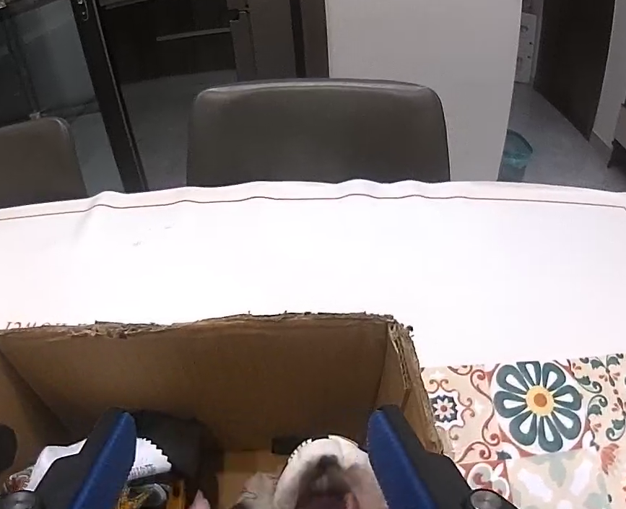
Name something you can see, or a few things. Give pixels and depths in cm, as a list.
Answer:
- open cardboard box (187,362): 22.8 cm
- fuzzy slipper (331,485): 20.4 cm

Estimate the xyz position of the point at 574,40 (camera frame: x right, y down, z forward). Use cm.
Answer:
(184.0, -149.4, 242.7)

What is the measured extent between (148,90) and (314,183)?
304.7 cm

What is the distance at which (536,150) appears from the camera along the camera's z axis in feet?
7.54

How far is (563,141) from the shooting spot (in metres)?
2.42

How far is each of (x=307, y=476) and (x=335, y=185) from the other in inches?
17.33

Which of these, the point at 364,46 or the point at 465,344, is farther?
the point at 364,46

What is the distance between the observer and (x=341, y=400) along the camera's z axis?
26.0 centimetres

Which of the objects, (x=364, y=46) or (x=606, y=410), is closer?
(x=606, y=410)

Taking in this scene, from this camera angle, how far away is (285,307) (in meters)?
0.43

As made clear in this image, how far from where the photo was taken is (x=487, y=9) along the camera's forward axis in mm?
1119

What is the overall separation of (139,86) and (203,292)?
10.978 ft

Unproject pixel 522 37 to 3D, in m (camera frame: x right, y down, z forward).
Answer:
(1.687, -1.711, 2.934)

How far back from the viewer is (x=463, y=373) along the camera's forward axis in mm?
367

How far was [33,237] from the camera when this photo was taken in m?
0.54

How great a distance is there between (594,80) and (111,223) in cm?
291.9

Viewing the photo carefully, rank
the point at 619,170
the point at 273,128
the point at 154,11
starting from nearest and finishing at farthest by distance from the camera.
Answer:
the point at 273,128 → the point at 619,170 → the point at 154,11

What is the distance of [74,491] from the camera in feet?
0.25
